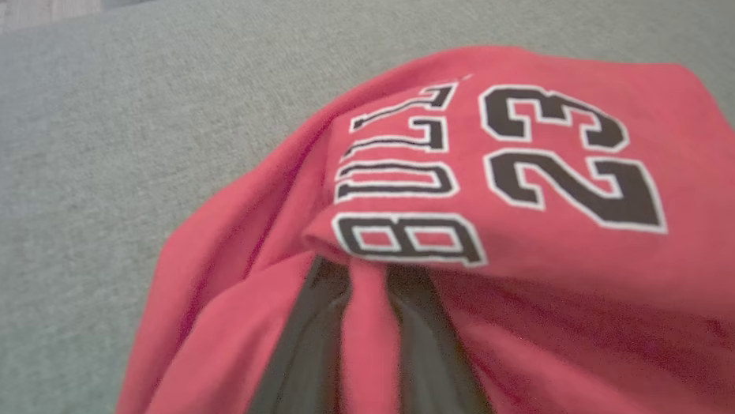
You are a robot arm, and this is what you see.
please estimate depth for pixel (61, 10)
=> I'd say 75.3cm.
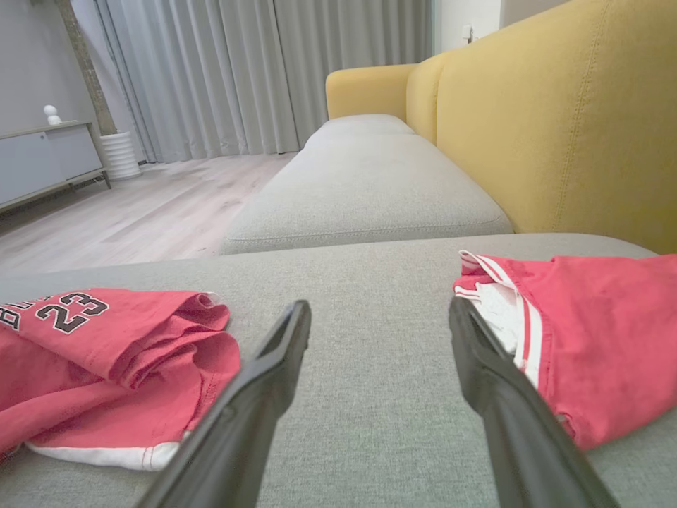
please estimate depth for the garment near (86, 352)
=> I'd say 22.3cm.
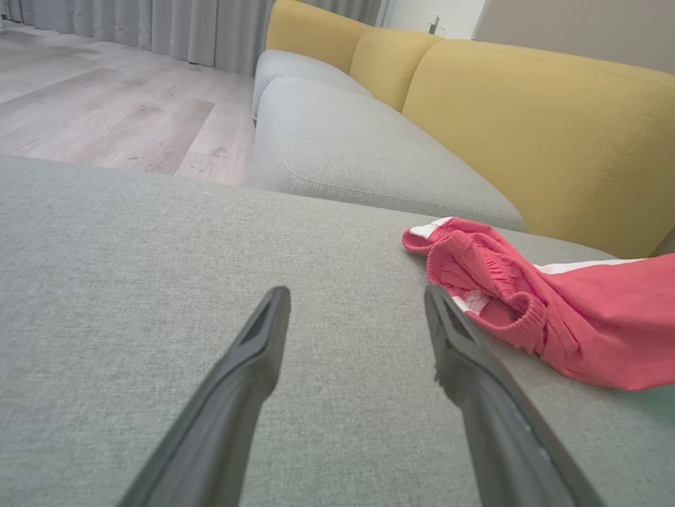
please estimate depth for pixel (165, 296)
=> I'd say 21.4cm.
